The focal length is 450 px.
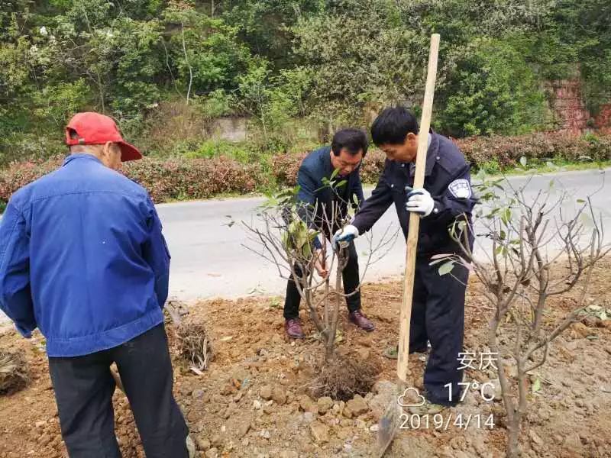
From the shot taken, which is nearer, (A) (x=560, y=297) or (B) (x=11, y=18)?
(A) (x=560, y=297)

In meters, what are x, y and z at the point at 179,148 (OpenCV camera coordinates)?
(-3.36, -2.16, 12.10)

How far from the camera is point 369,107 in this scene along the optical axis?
13523 mm

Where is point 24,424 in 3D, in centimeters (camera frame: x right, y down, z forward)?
(-151, 104, 242)

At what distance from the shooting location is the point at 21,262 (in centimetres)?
168

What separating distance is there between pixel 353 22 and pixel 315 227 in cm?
1222

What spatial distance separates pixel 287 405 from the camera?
2473 millimetres

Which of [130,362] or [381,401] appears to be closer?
[130,362]

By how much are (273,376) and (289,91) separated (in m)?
12.1

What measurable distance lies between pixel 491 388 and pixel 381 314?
1092 mm

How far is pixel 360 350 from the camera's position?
296 cm

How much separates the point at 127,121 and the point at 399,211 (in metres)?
11.7

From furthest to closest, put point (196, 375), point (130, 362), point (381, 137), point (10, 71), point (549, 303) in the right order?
point (10, 71)
point (549, 303)
point (196, 375)
point (381, 137)
point (130, 362)

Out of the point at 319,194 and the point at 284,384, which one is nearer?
the point at 284,384

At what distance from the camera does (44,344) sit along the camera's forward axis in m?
3.26

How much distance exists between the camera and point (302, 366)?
2.83 meters

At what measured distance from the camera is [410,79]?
13.1 metres

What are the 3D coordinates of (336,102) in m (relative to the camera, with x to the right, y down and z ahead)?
(0.93, -3.80, 13.60)

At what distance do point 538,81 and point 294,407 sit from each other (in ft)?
55.7

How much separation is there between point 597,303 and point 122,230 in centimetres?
353

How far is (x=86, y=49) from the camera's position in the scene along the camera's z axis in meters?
12.8

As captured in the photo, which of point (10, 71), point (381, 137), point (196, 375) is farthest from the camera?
point (10, 71)

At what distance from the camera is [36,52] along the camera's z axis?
12039 mm
